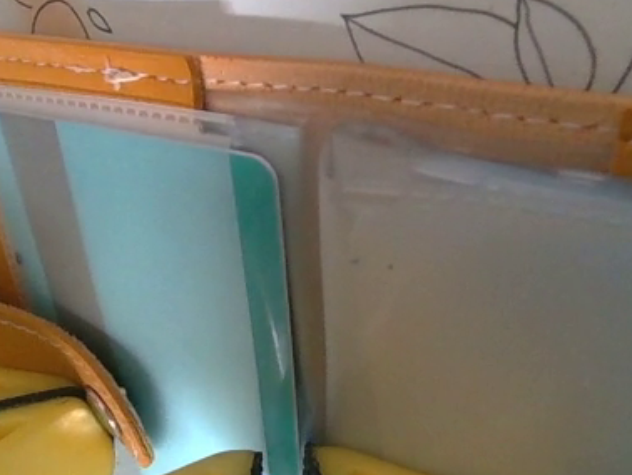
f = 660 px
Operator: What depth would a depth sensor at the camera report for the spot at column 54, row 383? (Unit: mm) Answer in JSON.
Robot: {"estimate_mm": 110}
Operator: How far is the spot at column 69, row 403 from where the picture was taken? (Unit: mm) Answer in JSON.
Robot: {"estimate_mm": 105}
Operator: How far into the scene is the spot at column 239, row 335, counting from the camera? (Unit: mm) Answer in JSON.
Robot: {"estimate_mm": 86}
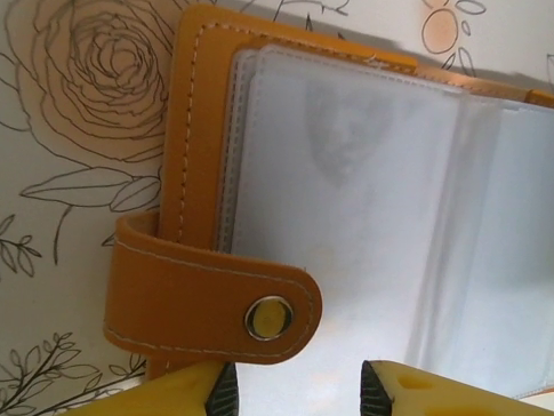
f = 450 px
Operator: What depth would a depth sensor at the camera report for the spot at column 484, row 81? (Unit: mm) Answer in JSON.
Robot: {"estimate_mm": 120}
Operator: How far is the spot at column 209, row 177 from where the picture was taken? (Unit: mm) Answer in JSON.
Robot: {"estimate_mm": 90}
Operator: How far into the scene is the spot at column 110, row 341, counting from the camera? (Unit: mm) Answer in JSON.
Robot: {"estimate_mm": 81}
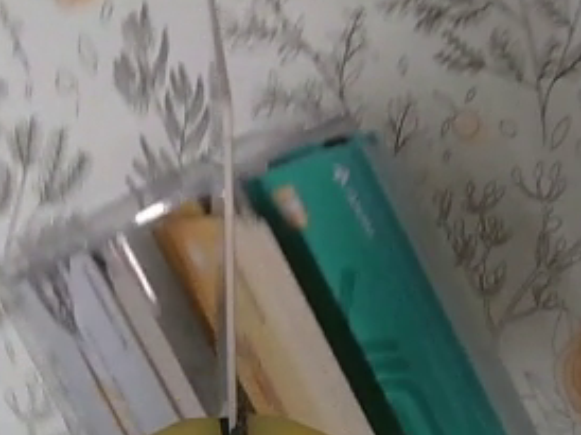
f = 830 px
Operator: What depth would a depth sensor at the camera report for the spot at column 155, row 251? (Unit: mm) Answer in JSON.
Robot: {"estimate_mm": 223}
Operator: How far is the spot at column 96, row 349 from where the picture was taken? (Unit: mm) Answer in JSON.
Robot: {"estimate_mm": 232}
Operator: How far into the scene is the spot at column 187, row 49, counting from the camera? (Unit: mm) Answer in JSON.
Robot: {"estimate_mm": 258}
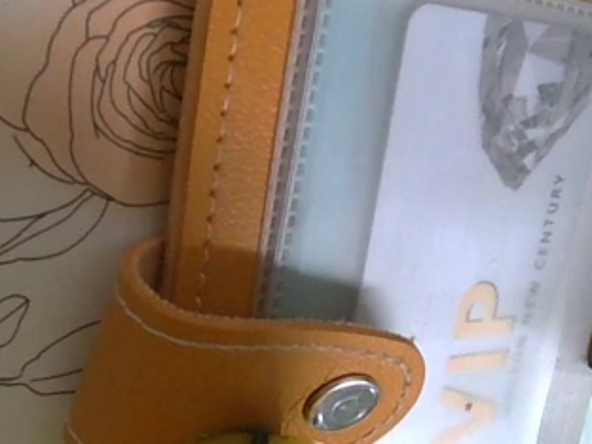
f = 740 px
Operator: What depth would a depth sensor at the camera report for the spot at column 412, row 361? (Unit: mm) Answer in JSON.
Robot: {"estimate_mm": 94}
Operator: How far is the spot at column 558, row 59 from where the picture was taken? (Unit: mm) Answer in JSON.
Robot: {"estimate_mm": 102}
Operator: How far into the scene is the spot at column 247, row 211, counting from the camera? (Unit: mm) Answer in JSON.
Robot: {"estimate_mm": 83}
